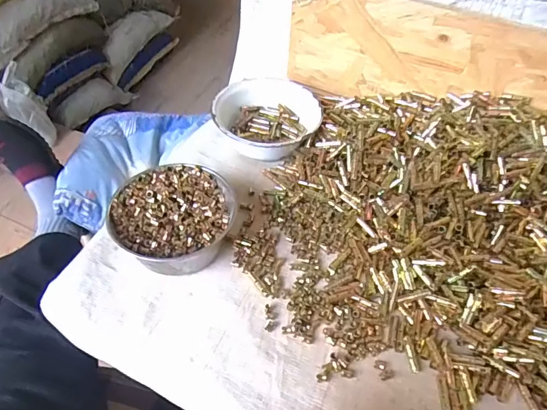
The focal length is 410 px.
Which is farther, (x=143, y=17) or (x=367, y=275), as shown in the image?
(x=143, y=17)

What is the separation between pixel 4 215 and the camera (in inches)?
45.17

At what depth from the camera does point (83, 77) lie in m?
1.557

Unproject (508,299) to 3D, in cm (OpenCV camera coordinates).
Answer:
(27.5, 11.0, 48.1)

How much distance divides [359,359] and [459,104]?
16.91 inches

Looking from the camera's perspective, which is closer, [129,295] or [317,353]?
[317,353]

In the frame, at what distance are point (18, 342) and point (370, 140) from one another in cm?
55.9

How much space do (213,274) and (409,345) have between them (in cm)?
25.2

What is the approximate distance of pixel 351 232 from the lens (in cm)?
57.5

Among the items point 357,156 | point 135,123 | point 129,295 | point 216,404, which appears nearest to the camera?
point 216,404

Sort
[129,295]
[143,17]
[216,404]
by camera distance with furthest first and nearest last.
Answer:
[143,17] > [129,295] > [216,404]

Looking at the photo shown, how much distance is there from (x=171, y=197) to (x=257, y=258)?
0.455 feet

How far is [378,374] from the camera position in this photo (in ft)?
1.492

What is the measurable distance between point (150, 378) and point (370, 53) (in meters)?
0.580

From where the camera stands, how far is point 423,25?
614 mm

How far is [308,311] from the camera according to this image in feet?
1.639

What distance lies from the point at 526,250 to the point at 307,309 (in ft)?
1.028

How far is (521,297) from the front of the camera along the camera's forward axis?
47.5cm

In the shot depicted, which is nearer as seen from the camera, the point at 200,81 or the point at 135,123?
the point at 135,123

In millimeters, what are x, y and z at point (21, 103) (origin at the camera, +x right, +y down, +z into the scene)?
(-769, -310, 1255)

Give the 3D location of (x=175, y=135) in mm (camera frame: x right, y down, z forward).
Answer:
(-221, -156, 924)

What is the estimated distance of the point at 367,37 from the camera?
2.187 ft

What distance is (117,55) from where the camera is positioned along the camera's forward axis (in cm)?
169.5
